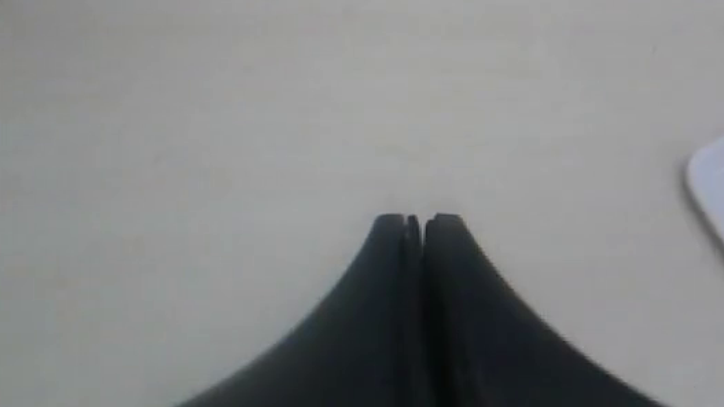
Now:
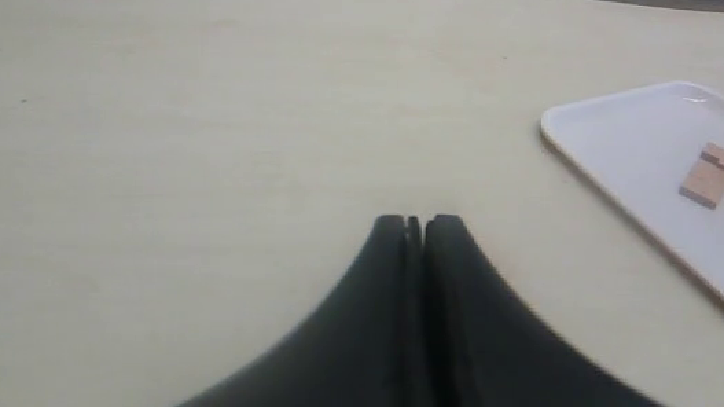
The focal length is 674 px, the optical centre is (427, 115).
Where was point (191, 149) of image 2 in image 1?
[314, 210]
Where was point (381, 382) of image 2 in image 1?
on the gripper
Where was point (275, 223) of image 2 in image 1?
hidden
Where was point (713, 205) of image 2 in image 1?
out of view
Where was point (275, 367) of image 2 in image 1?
on the gripper
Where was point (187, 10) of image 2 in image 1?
out of view
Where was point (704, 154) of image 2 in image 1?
out of view
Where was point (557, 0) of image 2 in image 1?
out of view
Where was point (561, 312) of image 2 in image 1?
out of view
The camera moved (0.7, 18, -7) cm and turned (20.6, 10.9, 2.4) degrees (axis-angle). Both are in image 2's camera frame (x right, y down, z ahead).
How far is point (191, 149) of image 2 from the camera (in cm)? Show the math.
In image 1: (314, 210)
Lens distortion: small
Without the rotation = (314, 210) rotated by (-20.6, -10.9, -2.4) degrees = (160, 507)
Parallax in y = 507 − 149 = 358 px
Pixels from centre = 507 − 115 = 392 px
Depth = (focal length × move down − pixels from centre × move ahead) / parallax = (674 × 18 − 392 × (-7)) / 358 = (12132 − (-2744)) / 358 = 14876 / 358 = 41.6 cm
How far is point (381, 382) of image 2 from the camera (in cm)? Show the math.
In image 1: it moves with the camera, so can't triangulate
Depth ≈ 6.5 cm
